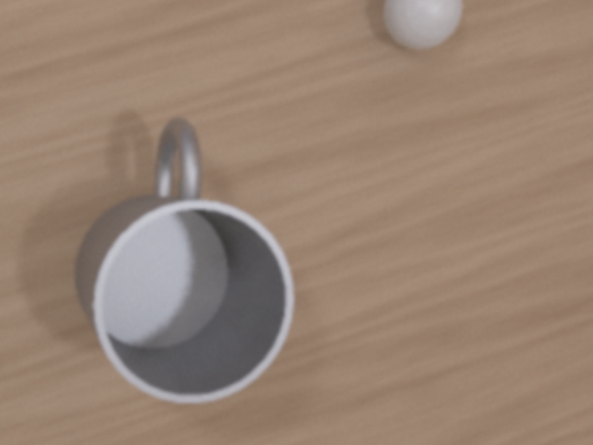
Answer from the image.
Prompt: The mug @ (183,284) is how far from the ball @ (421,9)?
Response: It comes to 18.7 cm.

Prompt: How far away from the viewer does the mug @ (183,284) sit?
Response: About 41.3 cm.

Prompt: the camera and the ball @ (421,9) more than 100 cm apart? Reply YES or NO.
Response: NO

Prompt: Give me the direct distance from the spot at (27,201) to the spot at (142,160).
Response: Best guess: 6.4 cm.

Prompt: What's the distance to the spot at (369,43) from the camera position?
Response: I'd estimate 44.7 cm.

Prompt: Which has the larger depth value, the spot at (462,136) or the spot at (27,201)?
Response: The spot at (462,136), I'd say.

